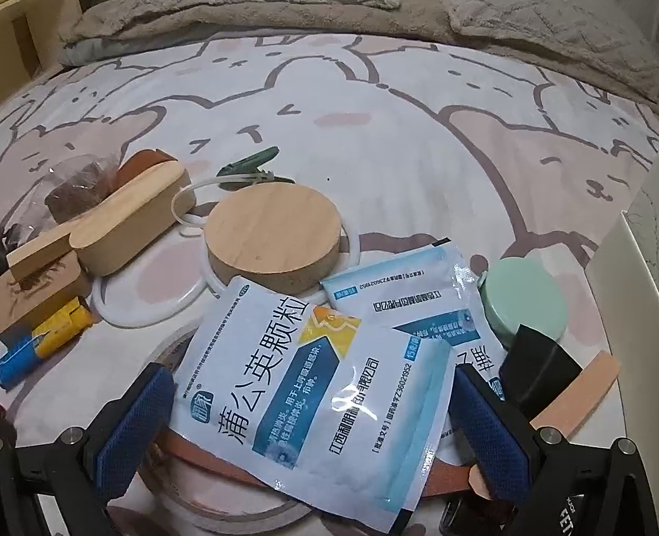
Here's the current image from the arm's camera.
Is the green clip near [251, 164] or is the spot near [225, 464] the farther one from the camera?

green clip

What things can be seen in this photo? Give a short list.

Sachets, round wooden piece, wooden blocks, mint-green round object, white cord, printed bedding

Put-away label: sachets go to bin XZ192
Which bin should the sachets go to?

Bin XZ192

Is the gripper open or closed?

The gripper is open, with its two fingers wide apart.

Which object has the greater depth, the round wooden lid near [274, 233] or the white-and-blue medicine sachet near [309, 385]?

round wooden lid

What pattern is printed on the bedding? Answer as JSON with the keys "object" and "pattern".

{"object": "bedding", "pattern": "cartoon animal faces"}

